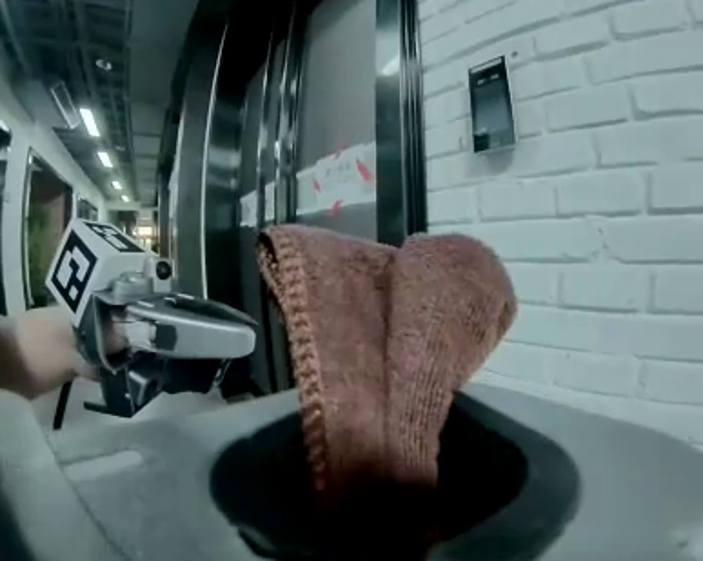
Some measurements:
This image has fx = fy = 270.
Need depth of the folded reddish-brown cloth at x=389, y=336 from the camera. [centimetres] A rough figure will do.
Roughly 8 cm from the viewpoint.

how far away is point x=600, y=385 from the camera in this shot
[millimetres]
Roughly 292 mm.

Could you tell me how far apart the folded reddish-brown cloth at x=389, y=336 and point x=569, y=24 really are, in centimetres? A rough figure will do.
Straight line: 52 cm.

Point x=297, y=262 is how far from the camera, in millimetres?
Roughly 76 mm.

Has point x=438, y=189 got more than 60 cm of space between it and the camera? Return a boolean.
false

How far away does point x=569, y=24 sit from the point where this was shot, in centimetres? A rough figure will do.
It's roughly 22 cm from the lens.

